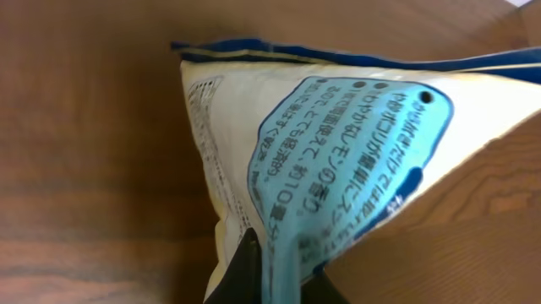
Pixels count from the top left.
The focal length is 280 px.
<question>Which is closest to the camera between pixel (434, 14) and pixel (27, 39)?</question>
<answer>Pixel (27, 39).</answer>
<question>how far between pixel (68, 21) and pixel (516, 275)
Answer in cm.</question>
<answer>47.8 cm.</answer>
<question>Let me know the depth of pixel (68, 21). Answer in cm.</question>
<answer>15.4 cm.</answer>
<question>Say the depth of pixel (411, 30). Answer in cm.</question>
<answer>32.7 cm.</answer>
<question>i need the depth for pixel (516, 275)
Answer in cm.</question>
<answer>31.1 cm.</answer>
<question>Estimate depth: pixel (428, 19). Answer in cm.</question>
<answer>35.2 cm.</answer>
